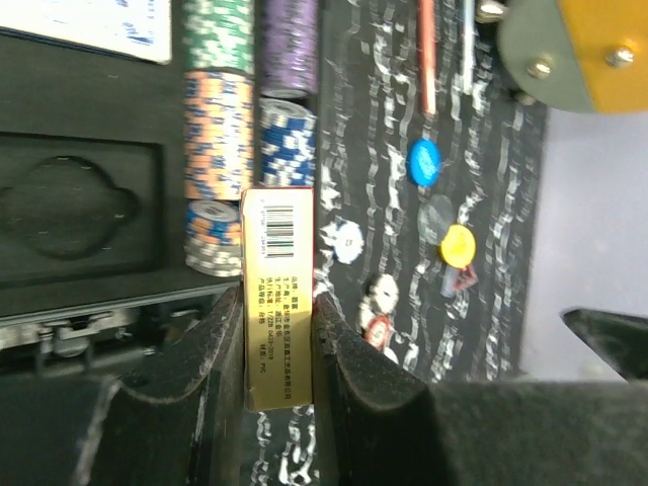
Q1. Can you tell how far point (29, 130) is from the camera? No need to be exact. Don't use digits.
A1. one hundred seventy-nine millimetres

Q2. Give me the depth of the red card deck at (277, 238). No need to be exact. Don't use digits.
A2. one hundred twenty millimetres

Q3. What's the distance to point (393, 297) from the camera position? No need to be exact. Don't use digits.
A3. four hundred sixty-six millimetres

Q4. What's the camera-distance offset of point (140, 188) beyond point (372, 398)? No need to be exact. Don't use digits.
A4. one hundred sixty-four millimetres

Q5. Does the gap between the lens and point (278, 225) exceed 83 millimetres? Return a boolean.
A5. true

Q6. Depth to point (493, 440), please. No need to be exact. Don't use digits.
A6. thirty-two millimetres

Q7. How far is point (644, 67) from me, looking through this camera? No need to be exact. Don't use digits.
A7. four hundred ninety-five millimetres

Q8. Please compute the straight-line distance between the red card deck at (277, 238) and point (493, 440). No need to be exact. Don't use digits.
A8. ninety-three millimetres

